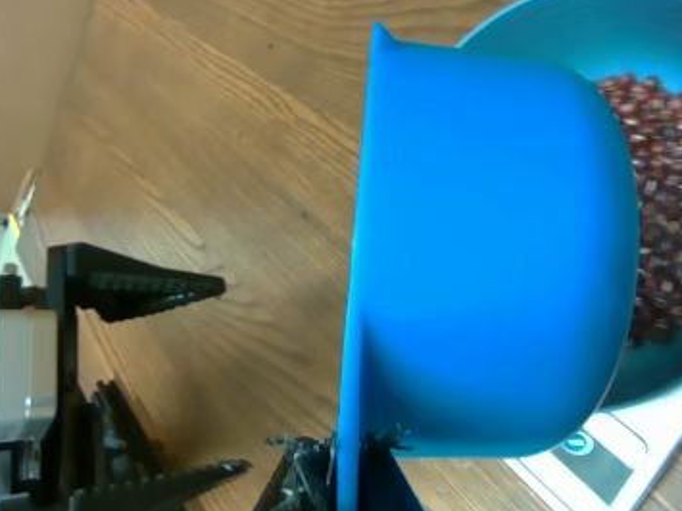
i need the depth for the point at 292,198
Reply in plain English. The point at 292,198 appears at a camera distance of 0.506 metres.
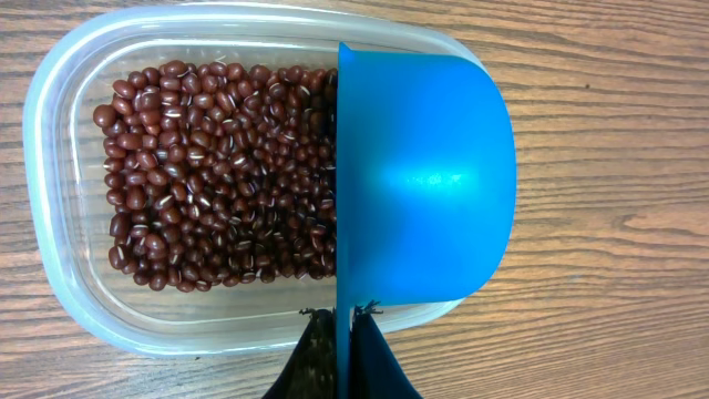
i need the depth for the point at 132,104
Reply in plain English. The point at 132,104 appears at a camera distance of 0.128 metres.
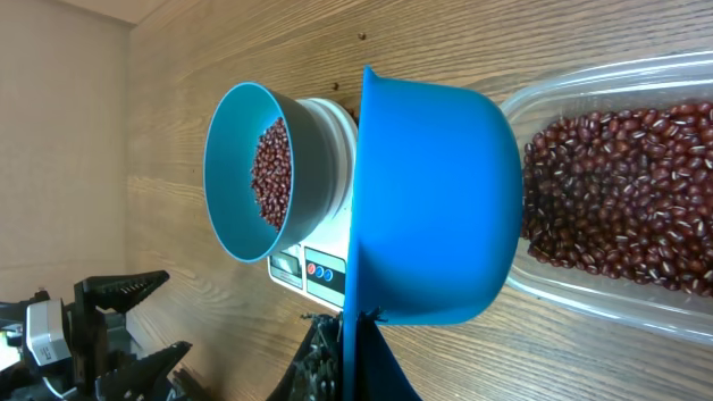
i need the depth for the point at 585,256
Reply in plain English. The point at 585,256 appears at a camera distance of 0.198 metres.
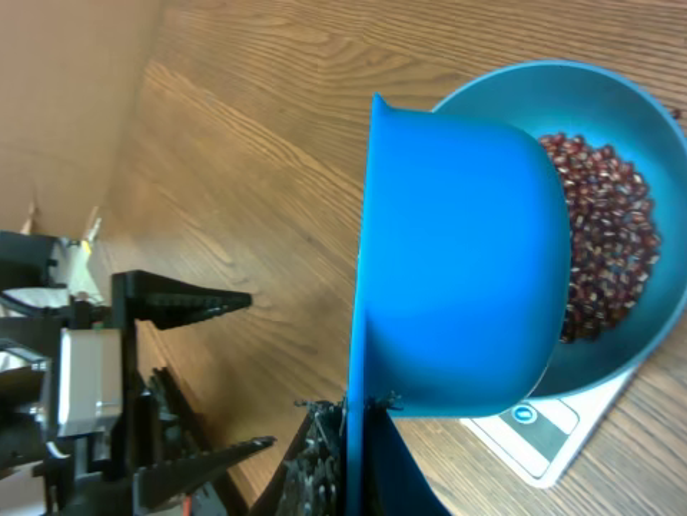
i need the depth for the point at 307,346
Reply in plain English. The point at 307,346 appears at a camera distance of 0.470 metres.
